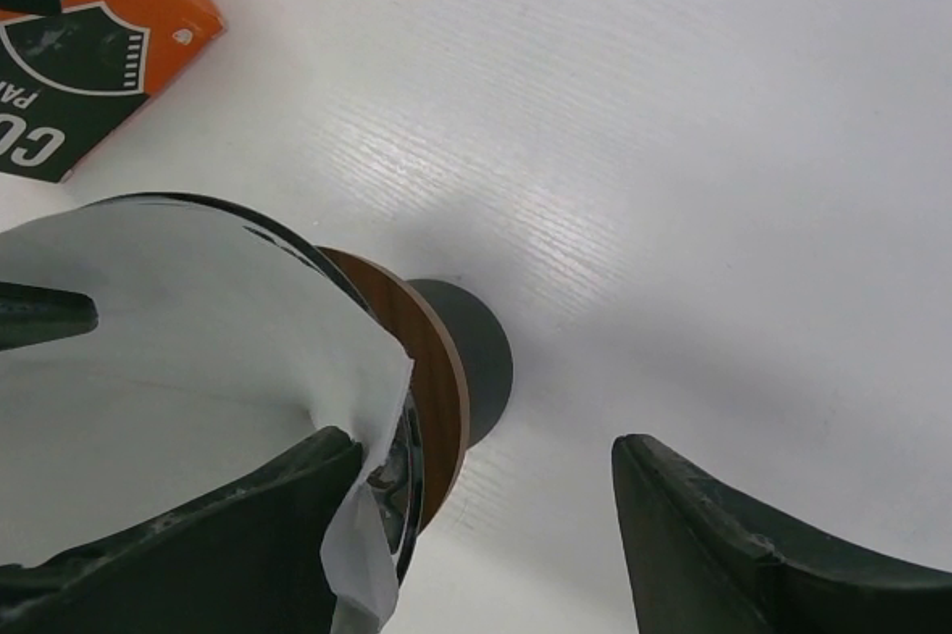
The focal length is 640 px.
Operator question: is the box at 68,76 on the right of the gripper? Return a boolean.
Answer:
false
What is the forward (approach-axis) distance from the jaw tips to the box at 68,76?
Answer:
8.1 in
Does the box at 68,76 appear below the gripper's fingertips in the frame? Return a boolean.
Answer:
false
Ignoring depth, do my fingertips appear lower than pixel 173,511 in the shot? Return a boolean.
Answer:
false
